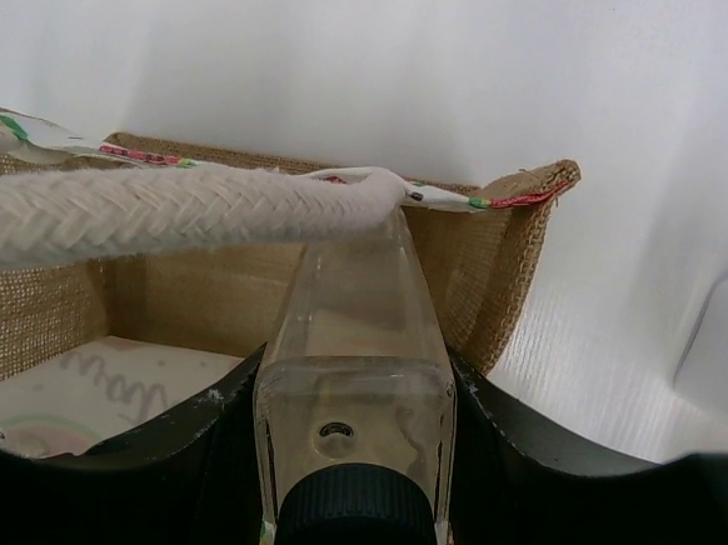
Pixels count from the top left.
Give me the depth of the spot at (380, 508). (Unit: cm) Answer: Somewhere near 8.2 centimetres.
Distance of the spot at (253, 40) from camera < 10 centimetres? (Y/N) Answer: N
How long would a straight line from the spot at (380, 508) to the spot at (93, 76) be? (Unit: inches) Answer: It's about 11.6 inches.
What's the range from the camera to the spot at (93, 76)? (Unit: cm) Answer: The spot at (93, 76) sits about 27.9 centimetres away.
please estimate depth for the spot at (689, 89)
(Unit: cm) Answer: Close to 26.5 centimetres.
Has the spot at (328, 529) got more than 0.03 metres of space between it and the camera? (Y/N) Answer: Y
